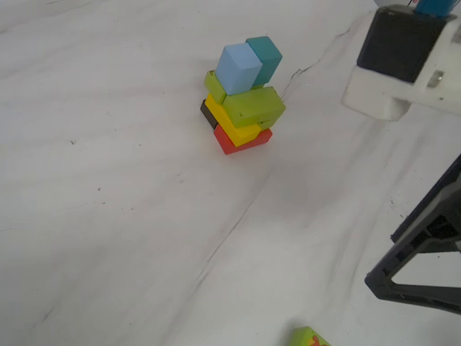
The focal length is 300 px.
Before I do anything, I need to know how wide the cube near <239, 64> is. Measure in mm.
roughly 39 millimeters

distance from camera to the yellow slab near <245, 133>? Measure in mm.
roughly 311 millimeters

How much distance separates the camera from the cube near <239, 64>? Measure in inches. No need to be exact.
roughly 11 inches

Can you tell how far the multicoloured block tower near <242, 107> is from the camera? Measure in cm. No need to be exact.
roughly 30 centimeters

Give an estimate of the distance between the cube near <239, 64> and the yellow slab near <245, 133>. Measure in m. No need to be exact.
roughly 0.06 meters

